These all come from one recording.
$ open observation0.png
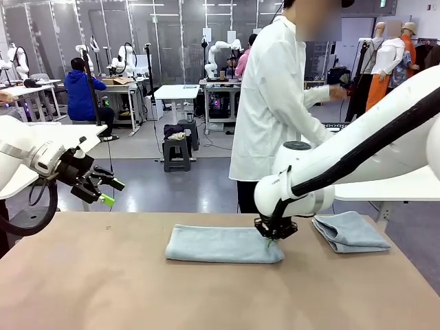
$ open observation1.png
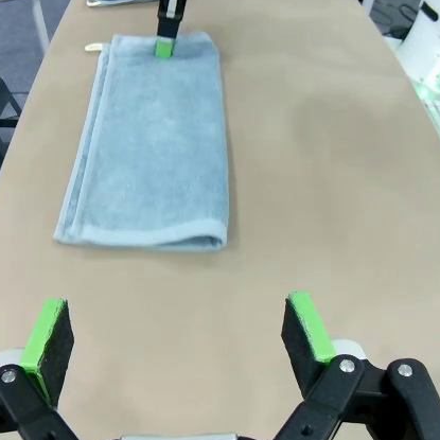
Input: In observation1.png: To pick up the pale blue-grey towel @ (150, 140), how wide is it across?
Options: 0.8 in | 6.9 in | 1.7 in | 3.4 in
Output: 6.9 in
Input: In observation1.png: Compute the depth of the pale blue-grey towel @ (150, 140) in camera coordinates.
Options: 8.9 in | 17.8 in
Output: 17.8 in
